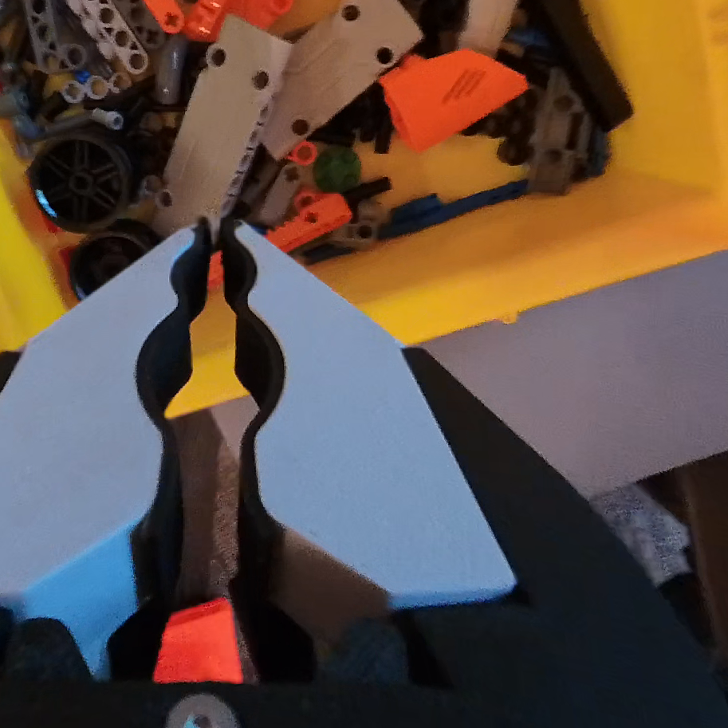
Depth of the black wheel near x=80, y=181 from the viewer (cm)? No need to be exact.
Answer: About 18 centimeters
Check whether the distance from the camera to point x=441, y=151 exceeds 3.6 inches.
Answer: Yes
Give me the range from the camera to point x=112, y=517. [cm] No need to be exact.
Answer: About 7 centimeters
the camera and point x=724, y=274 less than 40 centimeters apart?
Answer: Yes
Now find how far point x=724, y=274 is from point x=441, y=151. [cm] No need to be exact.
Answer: About 11 centimeters
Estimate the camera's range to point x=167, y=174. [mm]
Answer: About 192 millimeters
